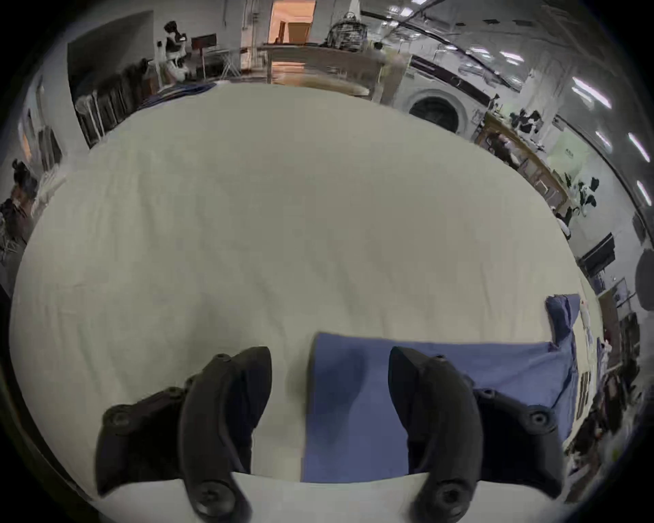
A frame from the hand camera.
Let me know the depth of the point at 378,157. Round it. about 28 centimeters
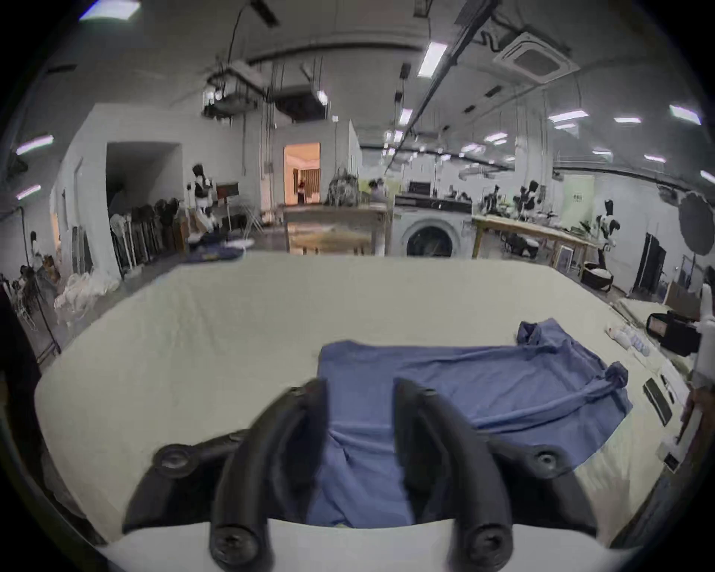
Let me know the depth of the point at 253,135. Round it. about 447 centimeters
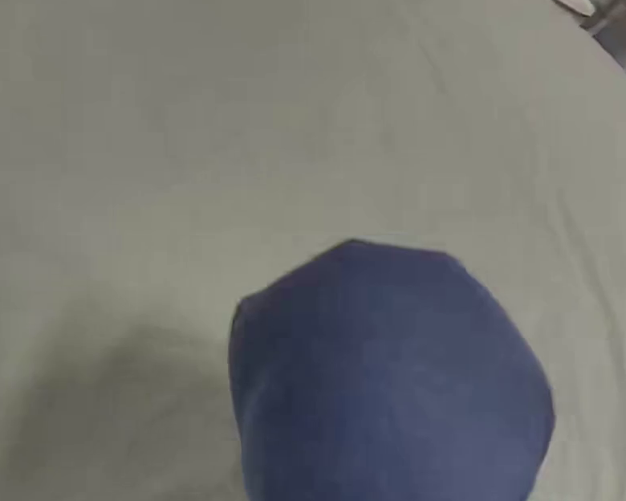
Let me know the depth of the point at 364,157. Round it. about 30 centimeters
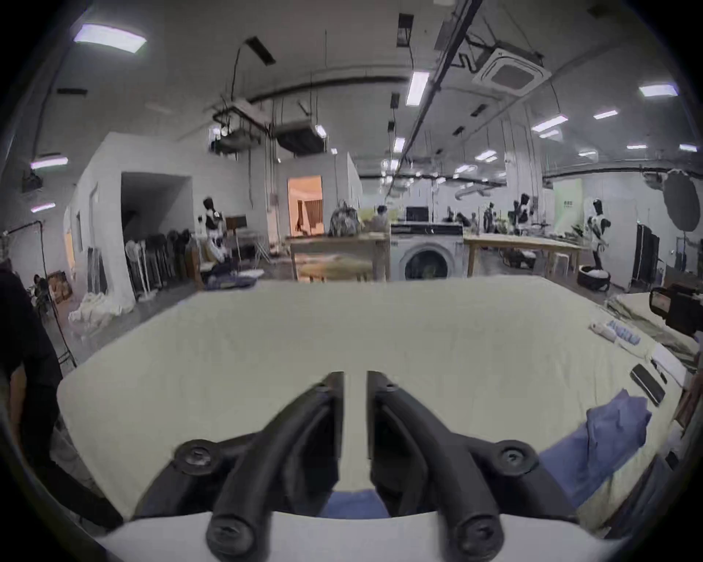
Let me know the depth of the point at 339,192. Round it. about 611 centimeters
